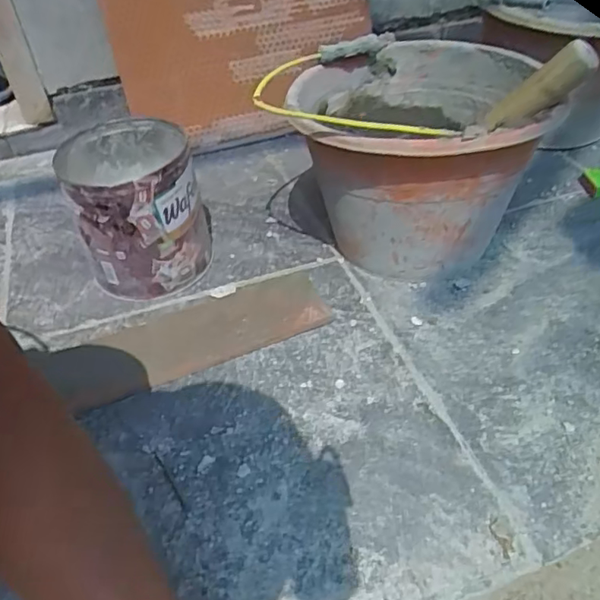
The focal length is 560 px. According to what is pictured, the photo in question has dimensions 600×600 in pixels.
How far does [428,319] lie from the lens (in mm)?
603

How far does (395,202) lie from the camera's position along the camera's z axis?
21.88 inches

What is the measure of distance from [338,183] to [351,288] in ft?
0.434

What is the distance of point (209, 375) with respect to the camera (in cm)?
56.3

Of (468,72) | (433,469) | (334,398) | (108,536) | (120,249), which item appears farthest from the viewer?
(468,72)

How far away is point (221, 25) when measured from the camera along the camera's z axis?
856 mm

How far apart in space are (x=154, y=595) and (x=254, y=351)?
303mm

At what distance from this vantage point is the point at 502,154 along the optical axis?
1.713ft

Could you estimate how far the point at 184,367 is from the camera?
1.849 feet

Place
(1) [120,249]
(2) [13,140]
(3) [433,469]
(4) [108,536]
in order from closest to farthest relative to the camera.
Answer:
(4) [108,536] < (3) [433,469] < (1) [120,249] < (2) [13,140]

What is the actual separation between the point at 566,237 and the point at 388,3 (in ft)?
1.863

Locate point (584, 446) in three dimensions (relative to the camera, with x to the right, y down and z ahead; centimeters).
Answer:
(24.5, 12.6, 48.2)

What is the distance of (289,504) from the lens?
45.8cm

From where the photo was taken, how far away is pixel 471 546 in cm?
42.6

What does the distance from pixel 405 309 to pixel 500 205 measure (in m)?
0.155

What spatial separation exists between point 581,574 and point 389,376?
9.48 inches

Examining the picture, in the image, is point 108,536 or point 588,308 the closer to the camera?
point 108,536

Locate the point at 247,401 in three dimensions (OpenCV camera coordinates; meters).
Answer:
(-0.050, 0.097, 0.537)

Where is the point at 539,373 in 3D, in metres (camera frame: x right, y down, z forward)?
(0.232, 0.071, 0.542)

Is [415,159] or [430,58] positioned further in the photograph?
[430,58]

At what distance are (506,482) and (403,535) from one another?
100 millimetres

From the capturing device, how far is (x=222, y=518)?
0.452m

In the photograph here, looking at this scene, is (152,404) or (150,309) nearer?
(152,404)
